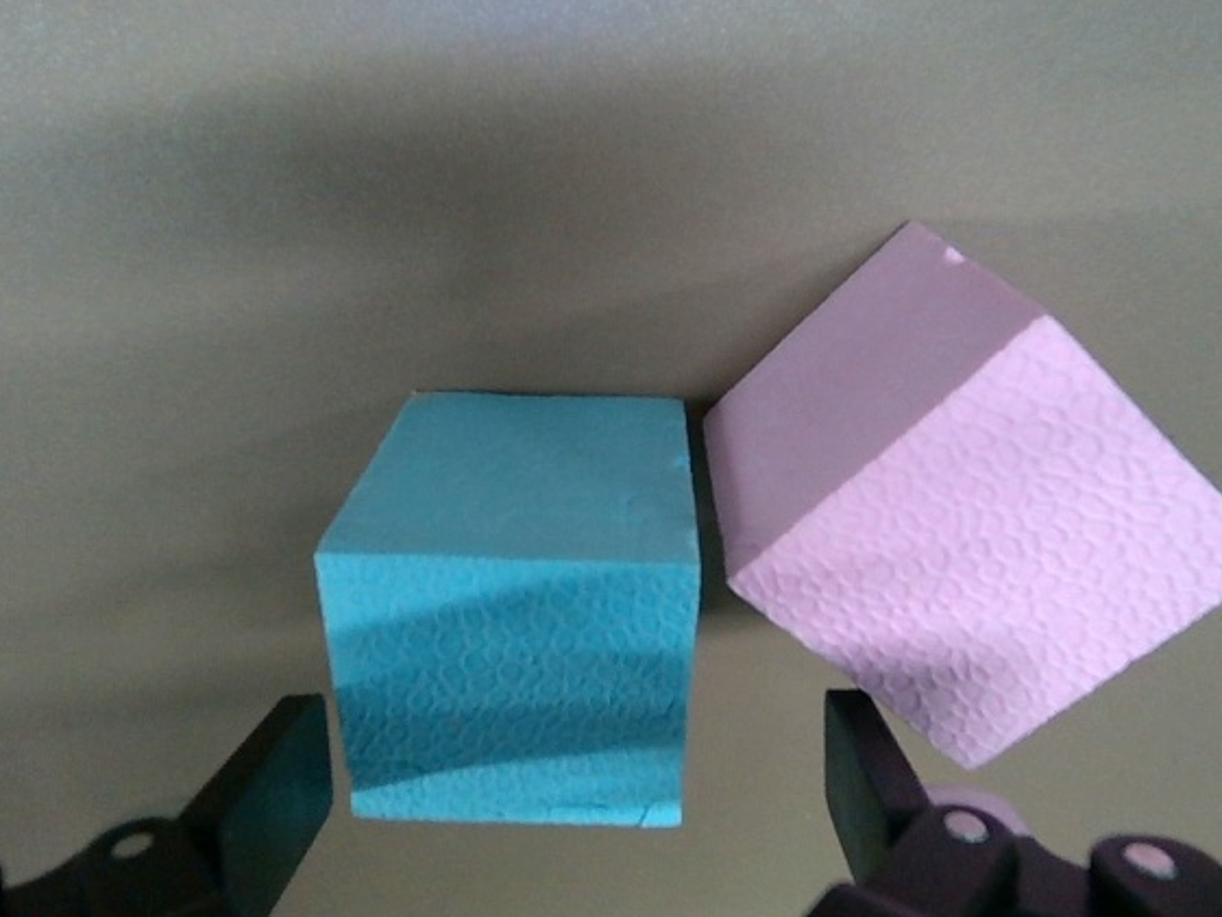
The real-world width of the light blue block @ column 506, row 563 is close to 5.7 centimeters.
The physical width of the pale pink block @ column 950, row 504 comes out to 7.7 centimeters.
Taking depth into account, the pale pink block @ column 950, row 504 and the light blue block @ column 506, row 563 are 6.5 centimeters apart.
